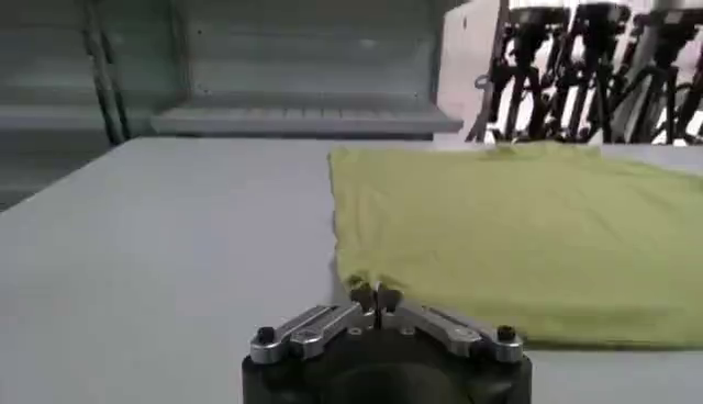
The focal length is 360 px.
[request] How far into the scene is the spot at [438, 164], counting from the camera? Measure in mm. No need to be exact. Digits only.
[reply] 530
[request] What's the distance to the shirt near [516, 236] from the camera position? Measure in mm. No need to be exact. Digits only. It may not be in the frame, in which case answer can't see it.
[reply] 351
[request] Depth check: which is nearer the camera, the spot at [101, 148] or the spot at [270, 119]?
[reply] spot at [270, 119]
